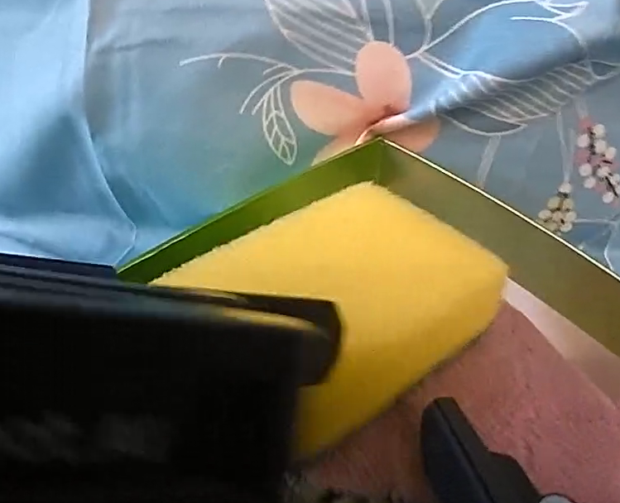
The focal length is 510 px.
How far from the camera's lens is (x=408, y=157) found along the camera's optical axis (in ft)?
0.752

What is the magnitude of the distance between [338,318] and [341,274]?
0.035m

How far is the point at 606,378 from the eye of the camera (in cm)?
18.2

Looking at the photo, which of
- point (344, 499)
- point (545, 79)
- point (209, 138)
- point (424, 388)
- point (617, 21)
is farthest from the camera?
point (209, 138)

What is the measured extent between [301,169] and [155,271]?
9.3 centimetres

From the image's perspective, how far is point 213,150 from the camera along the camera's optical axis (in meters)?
0.238

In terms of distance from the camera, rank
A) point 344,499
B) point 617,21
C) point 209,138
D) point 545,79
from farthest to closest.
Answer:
point 209,138, point 545,79, point 617,21, point 344,499

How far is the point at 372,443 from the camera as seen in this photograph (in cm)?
11.9

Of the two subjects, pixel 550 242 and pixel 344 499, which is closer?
pixel 344 499

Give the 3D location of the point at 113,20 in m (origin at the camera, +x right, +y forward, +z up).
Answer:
(-0.091, 0.210, 0.111)

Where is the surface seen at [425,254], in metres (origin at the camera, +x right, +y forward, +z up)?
(0.034, 0.148, -0.001)

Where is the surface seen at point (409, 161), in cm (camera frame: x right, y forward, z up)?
(4.6, 23.0, 4.2)

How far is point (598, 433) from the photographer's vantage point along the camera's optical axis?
0.117 meters

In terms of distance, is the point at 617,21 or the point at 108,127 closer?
the point at 617,21

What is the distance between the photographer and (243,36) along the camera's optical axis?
212mm

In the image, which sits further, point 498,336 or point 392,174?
point 392,174

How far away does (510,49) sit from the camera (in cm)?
19.7

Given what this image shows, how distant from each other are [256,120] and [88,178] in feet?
0.353

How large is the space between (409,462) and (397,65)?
17.0 cm

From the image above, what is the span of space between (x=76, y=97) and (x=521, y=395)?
23.3cm

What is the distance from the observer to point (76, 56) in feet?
0.716

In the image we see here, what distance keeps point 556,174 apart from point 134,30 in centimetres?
22.1

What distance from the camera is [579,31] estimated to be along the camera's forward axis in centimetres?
17.8
